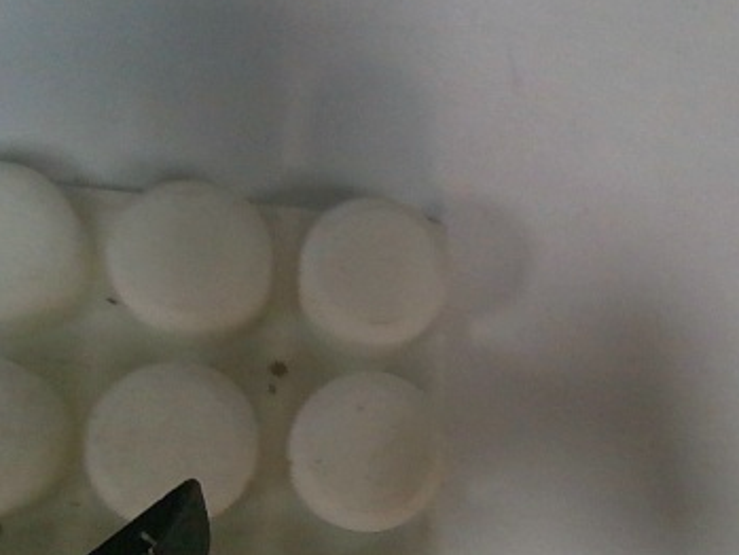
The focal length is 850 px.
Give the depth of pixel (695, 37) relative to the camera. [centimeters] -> It's about 18.4 cm away.
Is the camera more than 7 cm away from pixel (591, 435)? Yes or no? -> Yes.
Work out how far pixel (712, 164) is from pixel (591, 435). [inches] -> Roughly 2.6 in in a straight line.
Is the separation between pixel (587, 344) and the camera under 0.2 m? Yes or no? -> Yes.
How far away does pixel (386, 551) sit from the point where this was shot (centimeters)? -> Roughly 14.9 cm.
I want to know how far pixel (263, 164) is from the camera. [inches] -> 6.6 in, roughly.
